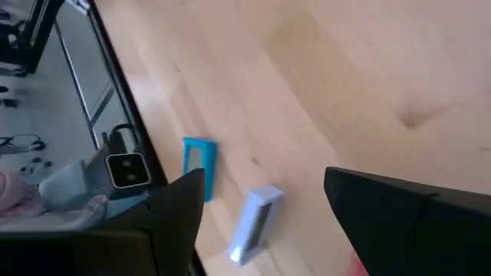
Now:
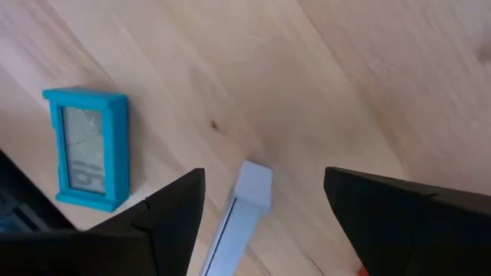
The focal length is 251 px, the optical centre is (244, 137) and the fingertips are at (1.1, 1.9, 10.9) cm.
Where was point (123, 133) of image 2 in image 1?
[212, 162]
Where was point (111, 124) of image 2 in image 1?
[206, 156]
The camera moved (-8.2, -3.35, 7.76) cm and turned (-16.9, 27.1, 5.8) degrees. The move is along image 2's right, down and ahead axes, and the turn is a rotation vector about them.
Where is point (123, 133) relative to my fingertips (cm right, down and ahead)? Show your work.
In image 1: (212, 162)
Lens distortion: small
Without the rotation = (212, 162) rotated by (16.9, -27.1, -5.8) degrees = (69, 94)
Parallax in x = 69 - 123 = -54 px
Pixels from centre = 69 - 244 = -175 px
Depth = (focal length · move right - pixels from centre · move ahead) / parallax = (251 · (-8.2) - (-175) · 7.76) / (-54) = (-2058.2 - (-1358)) / (-54) = -700.2 / (-54) = 13.0 cm
Right of the camera = (x - centre x) · depth / focal length = (123 - 244) · 13.0 / 251 = -6.3 cm
Down from the camera = (y - centre y) · depth / focal length = (133 - 137) · 13.0 / 251 = -0.2 cm
From the fingertips = (right, down, depth) - fingertips = (-6.3, -0.2, 13.0) - (1.1, 1.9, 10.9) = (-7.4, -2.1, 2.1) cm
Between the fingers? no
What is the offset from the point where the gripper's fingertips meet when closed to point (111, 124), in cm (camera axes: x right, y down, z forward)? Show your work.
In image 1: (206, 156)
Lens distortion: small
Without the rotation = (206, 156) rotated by (16.9, -27.1, -5.8) degrees = (59, 87)
Parallax in x = 59 - 111 = -52 px
Pixels from centre = 59 - 244 = -185 px
Depth = (focal length · move right - pixels from centre · move ahead) / parallax = (251 · (-8.2) - (-185) · 7.76) / (-52) = (-2058.2 - (-1435.6)) / (-52) = -622.6 / (-52) = 12.0 cm
Right of the camera = (x - centre x) · depth / focal length = (111 - 244) · 12.0 / 251 = -6.4 cm
Down from the camera = (y - centre y) · depth / focal length = (124 - 137) · 12.0 / 251 = -0.6 cm
From the fingertips = (right, down, depth) - fingertips = (-6.4, -0.6, 12.0) - (1.1, 1.9, 10.9) = (-7.5, -2.5, 1.1) cm
Between the fingers? no
